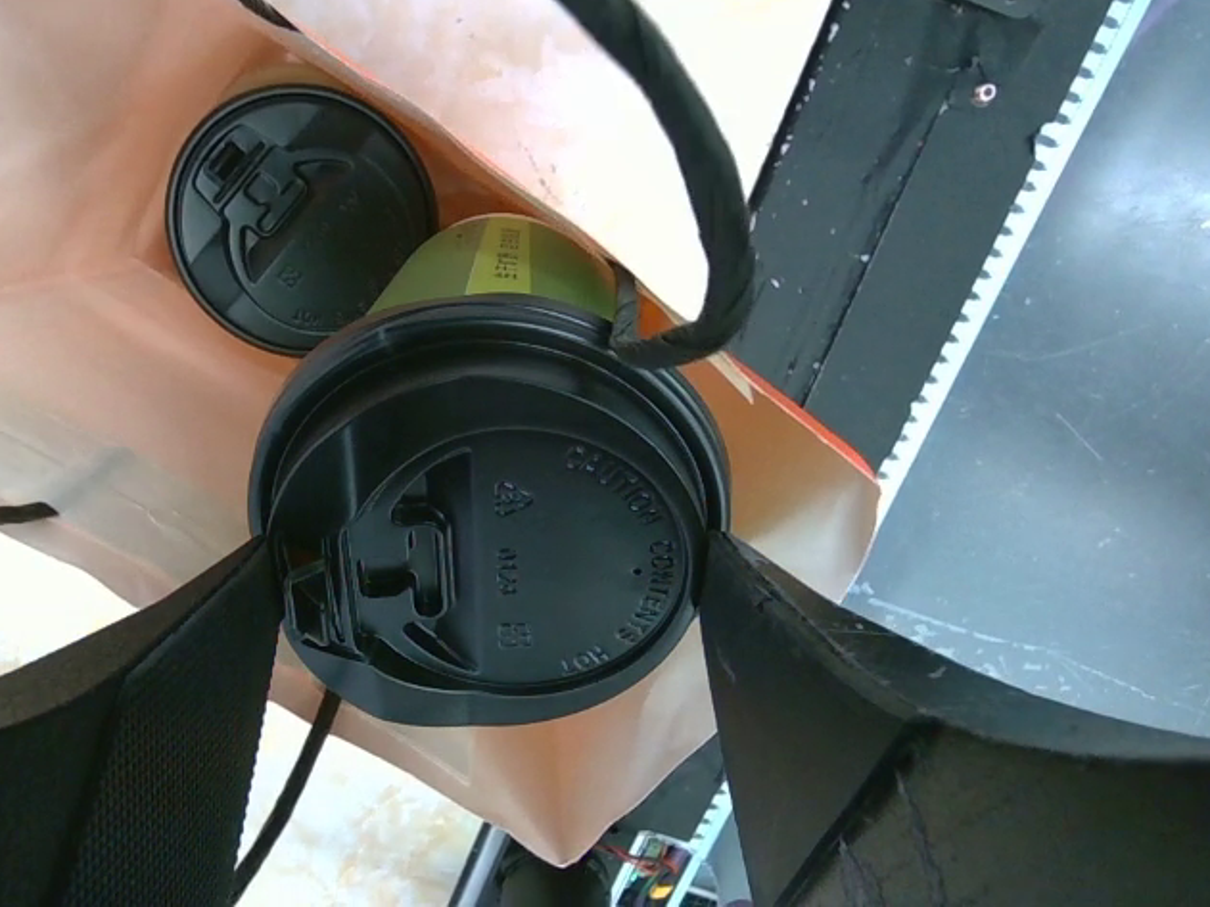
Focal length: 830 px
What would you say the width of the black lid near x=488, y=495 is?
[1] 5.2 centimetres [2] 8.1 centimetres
[2]
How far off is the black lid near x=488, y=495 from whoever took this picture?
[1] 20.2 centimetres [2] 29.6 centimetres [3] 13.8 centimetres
[3]
